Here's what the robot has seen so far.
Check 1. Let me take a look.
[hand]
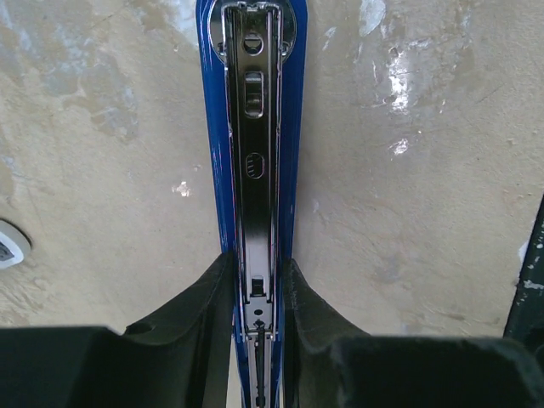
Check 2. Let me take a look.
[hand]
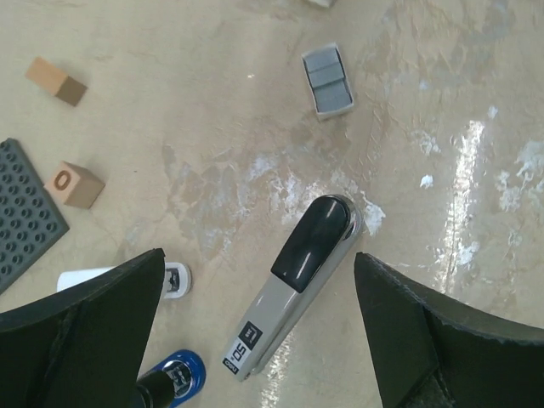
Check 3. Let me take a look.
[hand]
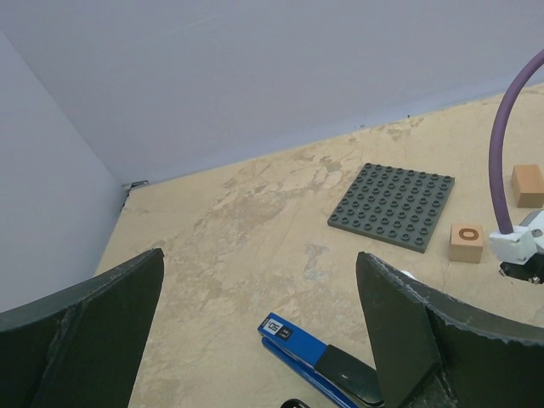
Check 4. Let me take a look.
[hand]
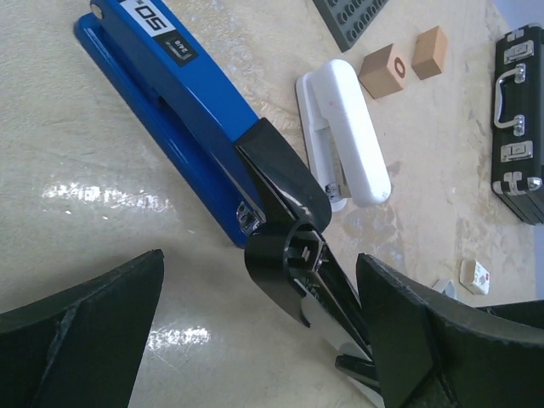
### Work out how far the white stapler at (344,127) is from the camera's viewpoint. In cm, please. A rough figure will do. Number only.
22

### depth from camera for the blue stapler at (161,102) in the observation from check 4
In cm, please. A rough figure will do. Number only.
16

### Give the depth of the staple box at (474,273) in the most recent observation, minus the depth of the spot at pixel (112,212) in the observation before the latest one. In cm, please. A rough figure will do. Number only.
-25

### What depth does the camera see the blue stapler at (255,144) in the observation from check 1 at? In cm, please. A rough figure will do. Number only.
11

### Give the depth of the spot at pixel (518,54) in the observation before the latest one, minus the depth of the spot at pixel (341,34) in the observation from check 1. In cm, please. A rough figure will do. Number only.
43

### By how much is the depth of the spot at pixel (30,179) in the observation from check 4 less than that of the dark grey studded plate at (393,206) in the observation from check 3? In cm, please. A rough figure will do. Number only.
29

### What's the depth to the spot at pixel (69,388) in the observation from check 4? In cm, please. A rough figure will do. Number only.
8

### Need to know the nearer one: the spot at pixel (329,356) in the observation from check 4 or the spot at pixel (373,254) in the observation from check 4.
spot at pixel (329,356) in the observation from check 4

